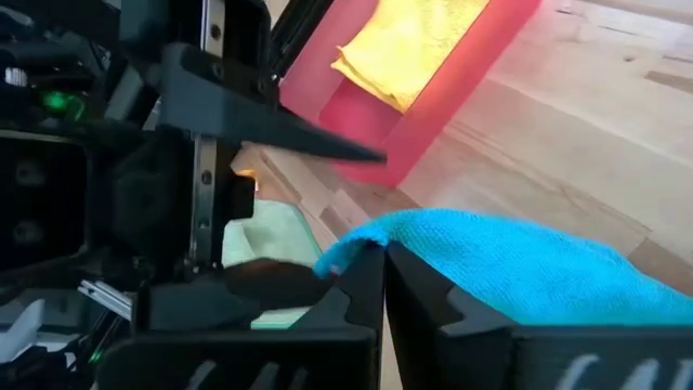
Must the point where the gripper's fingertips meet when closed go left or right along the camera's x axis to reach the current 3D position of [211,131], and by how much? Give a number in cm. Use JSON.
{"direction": "left", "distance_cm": 6.3}

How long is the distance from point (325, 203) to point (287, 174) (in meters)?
0.086

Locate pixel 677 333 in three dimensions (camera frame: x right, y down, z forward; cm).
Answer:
(3.3, 1.4, 3.5)

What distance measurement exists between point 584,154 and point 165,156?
28.3 centimetres

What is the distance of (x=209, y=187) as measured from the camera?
0.141m

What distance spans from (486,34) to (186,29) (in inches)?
10.04

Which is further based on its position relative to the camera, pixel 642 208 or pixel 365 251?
pixel 642 208

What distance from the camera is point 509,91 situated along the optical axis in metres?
0.315

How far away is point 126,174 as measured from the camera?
13.9 cm

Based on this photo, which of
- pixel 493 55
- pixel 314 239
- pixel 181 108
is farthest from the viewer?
pixel 314 239

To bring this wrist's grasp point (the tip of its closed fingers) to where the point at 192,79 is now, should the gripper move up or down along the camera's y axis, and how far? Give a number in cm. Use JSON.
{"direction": "up", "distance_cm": 6.1}

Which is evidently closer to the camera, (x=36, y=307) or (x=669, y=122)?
(x=669, y=122)

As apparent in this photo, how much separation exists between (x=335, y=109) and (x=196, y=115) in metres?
0.330

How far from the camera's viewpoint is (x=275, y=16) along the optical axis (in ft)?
1.911

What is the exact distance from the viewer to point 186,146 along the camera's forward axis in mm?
141

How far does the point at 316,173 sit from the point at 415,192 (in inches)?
5.60

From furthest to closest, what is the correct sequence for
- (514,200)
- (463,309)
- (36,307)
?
(36,307) > (514,200) > (463,309)

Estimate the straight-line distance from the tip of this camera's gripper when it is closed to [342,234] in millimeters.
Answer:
282

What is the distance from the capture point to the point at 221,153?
0.146 metres

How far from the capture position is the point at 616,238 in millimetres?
242

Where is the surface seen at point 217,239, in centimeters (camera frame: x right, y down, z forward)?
(-5.8, 1.9, 14.9)

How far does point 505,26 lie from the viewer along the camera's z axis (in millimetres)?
309

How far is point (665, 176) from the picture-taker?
23.5 cm

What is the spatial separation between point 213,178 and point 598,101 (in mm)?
286

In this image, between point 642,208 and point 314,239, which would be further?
point 314,239

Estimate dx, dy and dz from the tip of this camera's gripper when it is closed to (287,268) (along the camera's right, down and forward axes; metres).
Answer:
(-0.041, 0.015, 0.054)

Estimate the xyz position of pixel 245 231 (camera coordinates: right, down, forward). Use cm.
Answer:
(-13.4, 4.3, 43.2)
